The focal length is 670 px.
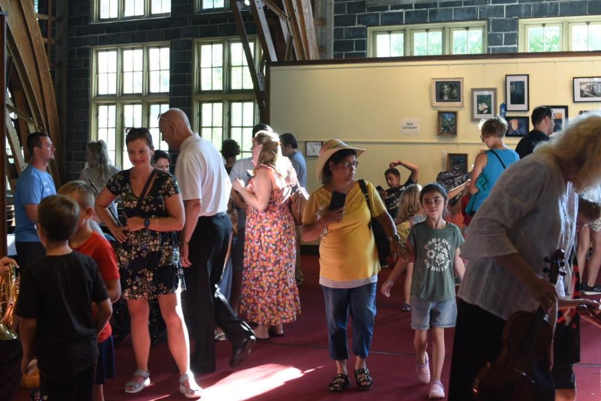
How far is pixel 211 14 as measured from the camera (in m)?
12.2

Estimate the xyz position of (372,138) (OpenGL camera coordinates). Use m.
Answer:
(1.03, 0.89, -9.56)

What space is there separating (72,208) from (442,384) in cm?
265

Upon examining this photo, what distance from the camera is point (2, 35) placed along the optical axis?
12.4 feet

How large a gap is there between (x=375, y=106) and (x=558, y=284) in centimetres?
722

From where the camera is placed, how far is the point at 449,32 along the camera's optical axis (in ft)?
36.5

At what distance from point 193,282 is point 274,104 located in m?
5.96

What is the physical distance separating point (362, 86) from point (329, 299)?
19.8 ft

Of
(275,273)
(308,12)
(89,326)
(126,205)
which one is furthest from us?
(308,12)

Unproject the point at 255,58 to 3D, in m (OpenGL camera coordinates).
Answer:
(-0.83, 2.59, -12.15)

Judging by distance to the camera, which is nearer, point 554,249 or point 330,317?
point 554,249

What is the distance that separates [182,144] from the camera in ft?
13.7

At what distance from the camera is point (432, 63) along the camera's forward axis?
923 cm

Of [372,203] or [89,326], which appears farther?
[372,203]

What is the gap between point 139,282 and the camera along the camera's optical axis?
3.79 m

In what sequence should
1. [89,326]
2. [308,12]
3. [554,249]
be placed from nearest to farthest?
[554,249], [89,326], [308,12]

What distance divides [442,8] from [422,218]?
5.99 m

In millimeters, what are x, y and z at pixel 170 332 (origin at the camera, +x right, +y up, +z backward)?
(-767, -778, -3930)

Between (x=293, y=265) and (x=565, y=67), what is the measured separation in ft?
18.0

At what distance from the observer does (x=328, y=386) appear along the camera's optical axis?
415cm

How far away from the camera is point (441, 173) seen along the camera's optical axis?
885 centimetres

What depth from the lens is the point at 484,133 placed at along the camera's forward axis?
19.2 ft

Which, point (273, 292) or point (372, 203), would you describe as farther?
point (273, 292)
